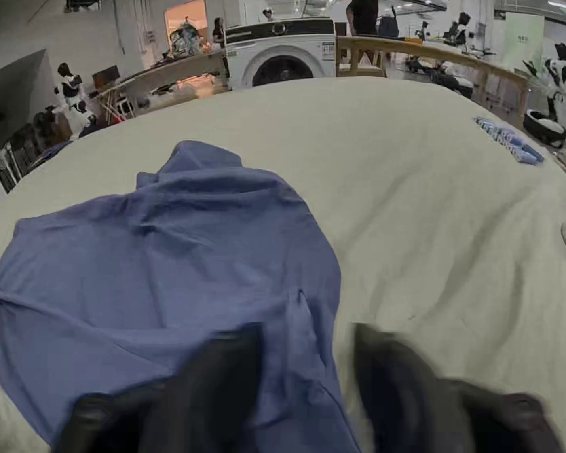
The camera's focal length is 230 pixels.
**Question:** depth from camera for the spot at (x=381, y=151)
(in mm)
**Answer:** 285 millimeters.

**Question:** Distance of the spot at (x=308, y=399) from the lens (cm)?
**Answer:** 7.8 centimeters.

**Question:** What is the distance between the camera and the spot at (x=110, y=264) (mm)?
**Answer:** 199 millimeters.

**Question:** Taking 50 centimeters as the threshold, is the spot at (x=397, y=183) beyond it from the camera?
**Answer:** Nope.

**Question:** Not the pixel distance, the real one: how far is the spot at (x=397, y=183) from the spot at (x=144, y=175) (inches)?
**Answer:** 11.7 inches.

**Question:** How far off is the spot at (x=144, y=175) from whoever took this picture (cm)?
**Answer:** 24.5 centimeters.

